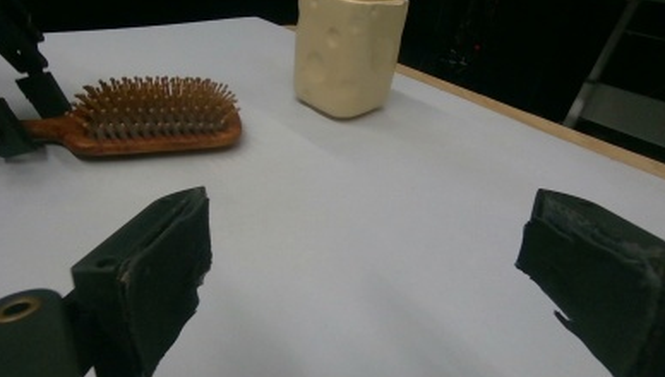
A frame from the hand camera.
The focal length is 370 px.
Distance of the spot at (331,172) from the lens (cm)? 29.5
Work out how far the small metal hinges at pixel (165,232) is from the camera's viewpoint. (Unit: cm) Not in view
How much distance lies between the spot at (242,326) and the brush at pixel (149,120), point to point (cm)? 17.7
